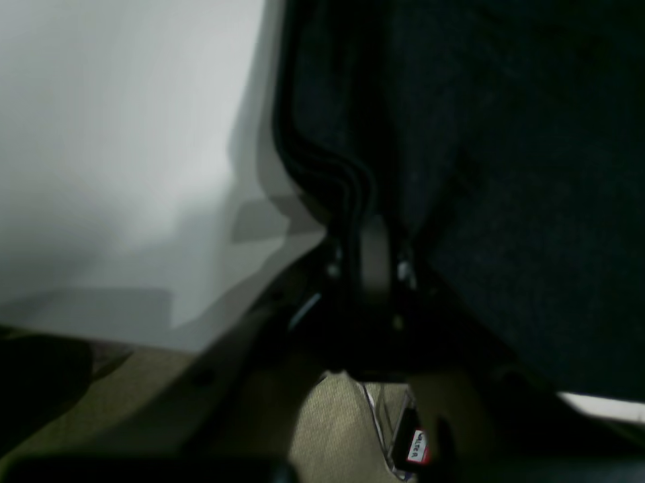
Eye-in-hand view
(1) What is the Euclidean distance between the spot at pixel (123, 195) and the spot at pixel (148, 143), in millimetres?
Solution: 18 millimetres
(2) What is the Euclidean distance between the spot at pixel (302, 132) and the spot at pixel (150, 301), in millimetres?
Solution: 75 millimetres
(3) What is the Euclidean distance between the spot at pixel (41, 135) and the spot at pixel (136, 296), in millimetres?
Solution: 54 millimetres
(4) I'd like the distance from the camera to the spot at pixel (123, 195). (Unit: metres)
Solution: 0.119 metres
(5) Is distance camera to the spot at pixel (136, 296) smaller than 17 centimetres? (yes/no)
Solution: Yes
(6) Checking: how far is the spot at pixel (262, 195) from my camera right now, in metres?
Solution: 0.127 metres
